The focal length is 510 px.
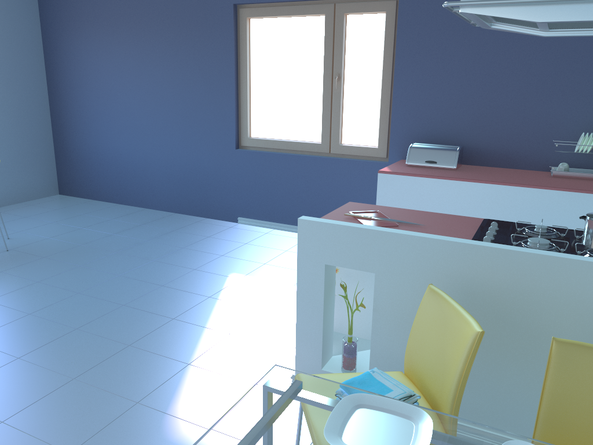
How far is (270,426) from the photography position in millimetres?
1174

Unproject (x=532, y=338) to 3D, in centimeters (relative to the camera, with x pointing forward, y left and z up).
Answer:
(182, -83, -41)

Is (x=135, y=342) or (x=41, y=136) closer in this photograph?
(x=135, y=342)

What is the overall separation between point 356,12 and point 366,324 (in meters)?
2.65

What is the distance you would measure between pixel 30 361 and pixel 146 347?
547 millimetres

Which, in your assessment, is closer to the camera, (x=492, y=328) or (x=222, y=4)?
(x=492, y=328)

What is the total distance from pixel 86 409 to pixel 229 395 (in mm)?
597

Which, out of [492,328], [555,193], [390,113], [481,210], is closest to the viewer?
[492,328]

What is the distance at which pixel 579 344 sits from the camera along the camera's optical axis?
1354 mm

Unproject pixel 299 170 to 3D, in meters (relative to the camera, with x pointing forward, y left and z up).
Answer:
(4.55, -0.03, 0.46)

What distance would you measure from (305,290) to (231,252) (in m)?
2.03

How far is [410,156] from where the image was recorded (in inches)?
149

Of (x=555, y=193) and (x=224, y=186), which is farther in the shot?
(x=224, y=186)

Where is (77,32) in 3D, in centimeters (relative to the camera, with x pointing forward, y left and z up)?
(534, 227, 198)

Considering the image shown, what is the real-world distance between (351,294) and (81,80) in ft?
14.2

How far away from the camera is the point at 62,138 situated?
581 centimetres

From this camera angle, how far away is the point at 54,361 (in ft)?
8.29

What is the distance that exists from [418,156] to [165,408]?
2.48 meters

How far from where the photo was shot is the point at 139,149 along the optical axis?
5327 millimetres

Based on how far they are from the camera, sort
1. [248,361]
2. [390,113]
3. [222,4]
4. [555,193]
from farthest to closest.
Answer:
[222,4] > [390,113] > [555,193] > [248,361]

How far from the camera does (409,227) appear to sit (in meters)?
2.21

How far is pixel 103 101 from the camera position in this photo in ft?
17.7

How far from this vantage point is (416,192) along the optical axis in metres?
3.51
